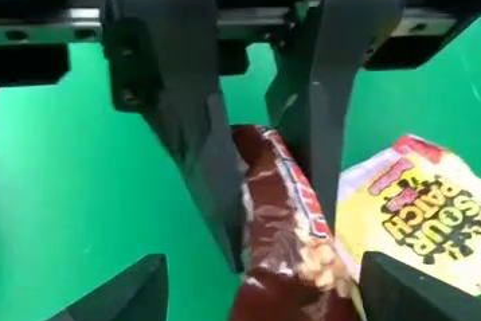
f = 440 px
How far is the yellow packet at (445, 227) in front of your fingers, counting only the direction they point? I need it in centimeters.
It's 7.4 centimeters.
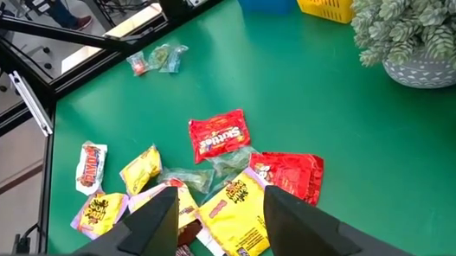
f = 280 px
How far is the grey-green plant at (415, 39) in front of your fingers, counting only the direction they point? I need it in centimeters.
It's 19.3 centimeters.
